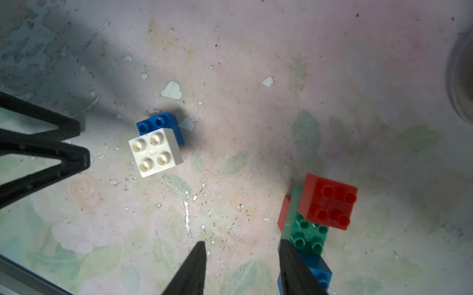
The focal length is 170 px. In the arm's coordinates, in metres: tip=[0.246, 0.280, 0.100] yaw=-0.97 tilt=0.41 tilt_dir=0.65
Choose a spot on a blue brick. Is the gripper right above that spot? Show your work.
Blue brick: at (165, 120)
Spot straight below the gripper: (240, 196)
Error right in the picture ~ -0.072 m
Error up in the picture ~ 0.075 m
Picture right, in the arm's axes = (cos(yaw), sin(yaw)) = (cos(-0.97), sin(-0.97)) = (0.565, -0.825)
Picture up, in the arm's axes = (-sin(yaw), cos(yaw)) = (0.825, 0.565)
Move = error right * picture right + error up * picture up = -0.072 * (0.565, -0.825) + 0.075 * (0.825, 0.565) = (0.021, 0.102) m
Goal = tip + move = (0.246, 0.280) + (0.021, 0.102) = (0.267, 0.382) m
Distance to move = sqrt(0.021**2 + 0.102**2) = 0.104 m
Lined up (within 0.02 m)? 0.104 >= 0.02, so no
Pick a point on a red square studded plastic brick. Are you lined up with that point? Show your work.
Red square studded plastic brick: at (327, 198)
Spot straight below the gripper: (240, 196)
Error right in the picture ~ 0.063 m
Error up in the picture ~ 0.019 m
Picture right, in the arm's axes = (cos(yaw), sin(yaw)) = (cos(-0.97), sin(-0.97)) = (0.565, -0.825)
Picture up, in the arm's axes = (-sin(yaw), cos(yaw)) = (0.825, 0.565)
Move = error right * picture right + error up * picture up = 0.063 * (0.565, -0.825) + 0.019 * (0.825, 0.565) = (0.051, -0.041) m
Goal = tip + move = (0.246, 0.280) + (0.051, -0.041) = (0.297, 0.239) m
Distance to move = sqrt(0.051**2 + (-0.041)**2) = 0.065 m
Lined up (within 0.02 m)? 0.065 >= 0.02, so no
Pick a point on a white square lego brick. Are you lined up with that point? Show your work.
White square lego brick: at (155, 148)
Spot straight below the gripper: (240, 196)
Error right in the picture ~ -0.076 m
Error up in the picture ~ 0.051 m
Picture right, in the arm's axes = (cos(yaw), sin(yaw)) = (cos(-0.97), sin(-0.97)) = (0.565, -0.825)
Picture up, in the arm's axes = (-sin(yaw), cos(yaw)) = (0.825, 0.565)
Move = error right * picture right + error up * picture up = -0.076 * (0.565, -0.825) + 0.051 * (0.825, 0.565) = (-0.001, 0.092) m
Goal = tip + move = (0.246, 0.280) + (-0.001, 0.092) = (0.245, 0.372) m
Distance to move = sqrt((-0.001)**2 + 0.092**2) = 0.092 m
Lined up (within 0.02 m)? 0.092 >= 0.02, so no
